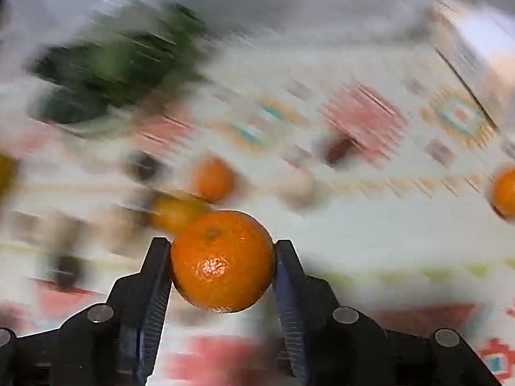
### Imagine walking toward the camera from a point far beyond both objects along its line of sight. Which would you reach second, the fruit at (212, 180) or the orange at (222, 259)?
the orange

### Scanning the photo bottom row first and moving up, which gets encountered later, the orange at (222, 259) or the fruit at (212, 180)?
the fruit

